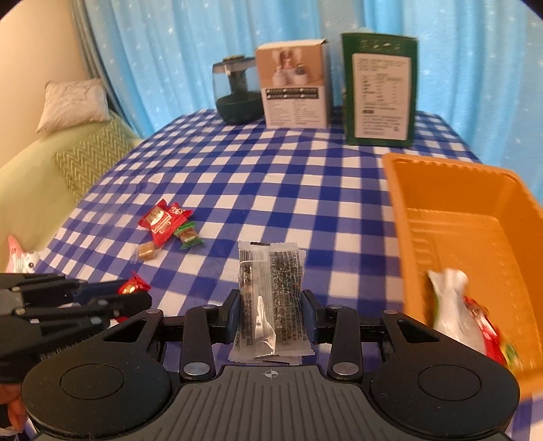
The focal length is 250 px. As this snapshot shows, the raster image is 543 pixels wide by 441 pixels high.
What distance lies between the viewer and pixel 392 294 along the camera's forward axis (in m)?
0.216

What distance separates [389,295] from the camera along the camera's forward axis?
0.216m

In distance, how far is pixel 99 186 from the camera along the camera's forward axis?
18.40 inches

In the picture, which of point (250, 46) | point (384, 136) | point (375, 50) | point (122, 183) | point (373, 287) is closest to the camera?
point (373, 287)

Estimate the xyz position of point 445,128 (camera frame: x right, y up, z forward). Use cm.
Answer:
(40.7, 24.8, 45.1)

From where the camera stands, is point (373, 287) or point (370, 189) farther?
point (370, 189)

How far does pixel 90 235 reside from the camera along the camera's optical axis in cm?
35.3

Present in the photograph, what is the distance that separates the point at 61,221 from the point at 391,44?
147.3 centimetres

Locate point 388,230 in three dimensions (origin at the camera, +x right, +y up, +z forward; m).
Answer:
(0.137, 0.005, 0.271)

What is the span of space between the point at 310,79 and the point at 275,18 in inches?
15.52

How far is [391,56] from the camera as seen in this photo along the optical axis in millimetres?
286

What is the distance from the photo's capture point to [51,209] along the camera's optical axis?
0.934 meters

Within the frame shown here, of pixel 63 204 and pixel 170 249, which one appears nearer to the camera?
pixel 170 249

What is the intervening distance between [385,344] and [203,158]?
0.457m

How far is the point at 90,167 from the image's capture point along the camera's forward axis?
97.2 cm

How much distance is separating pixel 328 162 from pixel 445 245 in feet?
0.713

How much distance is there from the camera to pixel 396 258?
9.58 inches

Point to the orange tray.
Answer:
[400, 190]
